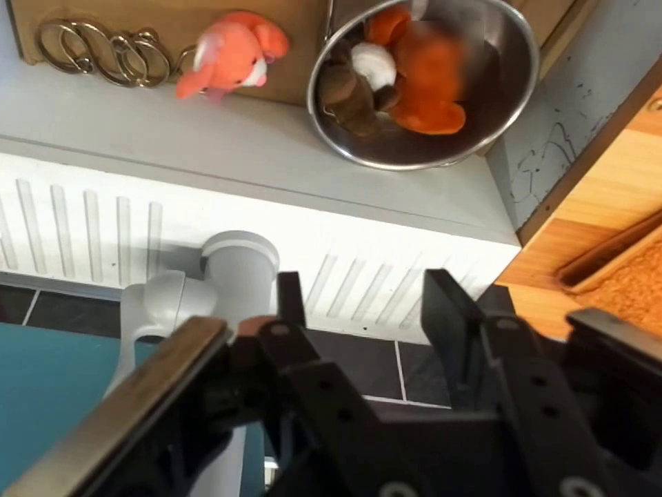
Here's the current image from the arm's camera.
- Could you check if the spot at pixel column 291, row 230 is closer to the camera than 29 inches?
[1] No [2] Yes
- [2] Yes
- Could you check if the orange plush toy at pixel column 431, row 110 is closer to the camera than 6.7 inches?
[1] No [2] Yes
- [1] No
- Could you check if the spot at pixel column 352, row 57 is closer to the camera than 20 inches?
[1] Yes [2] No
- [1] Yes
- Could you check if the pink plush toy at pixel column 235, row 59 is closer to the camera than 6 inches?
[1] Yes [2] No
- [2] No
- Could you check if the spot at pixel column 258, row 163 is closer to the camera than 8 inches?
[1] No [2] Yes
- [1] No
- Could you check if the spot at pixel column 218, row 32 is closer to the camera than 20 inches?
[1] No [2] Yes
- [2] Yes
